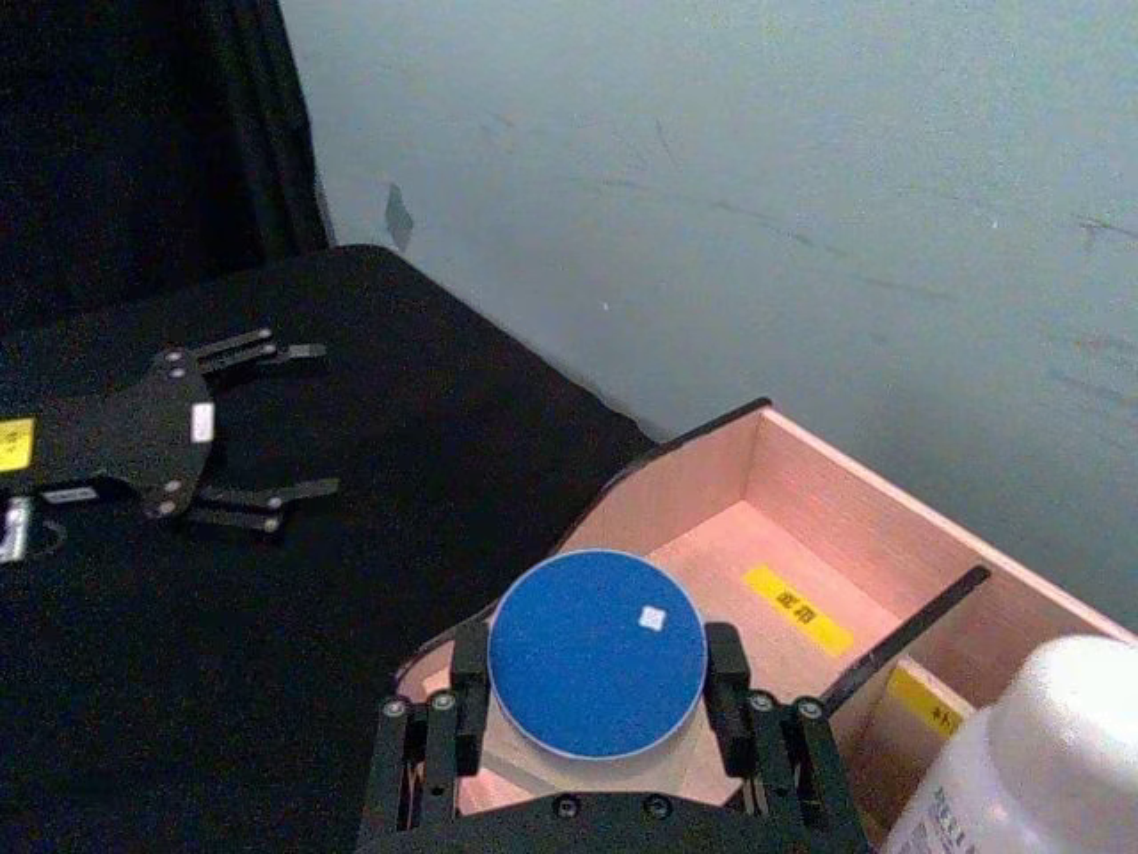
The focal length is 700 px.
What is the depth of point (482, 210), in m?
0.596
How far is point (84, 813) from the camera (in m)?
0.308
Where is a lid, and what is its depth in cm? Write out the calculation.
Location: (598, 653)
Opposite edges: (488, 655), (706, 655)
Size in pixels = 706 - 488 = 218 px
Actual size ≈ 4.6 cm
Distance = focal length · actual size / size in pixels = 700 · 4.6 / 218 = 14.8 cm
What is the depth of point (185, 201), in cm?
82.2
